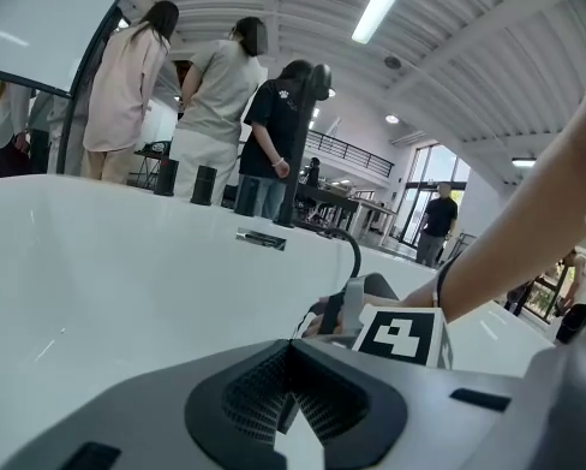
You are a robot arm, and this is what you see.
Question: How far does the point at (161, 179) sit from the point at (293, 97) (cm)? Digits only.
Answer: 85.0

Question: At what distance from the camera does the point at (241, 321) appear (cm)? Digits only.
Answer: 36.7

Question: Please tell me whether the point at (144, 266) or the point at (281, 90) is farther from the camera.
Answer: point at (281, 90)

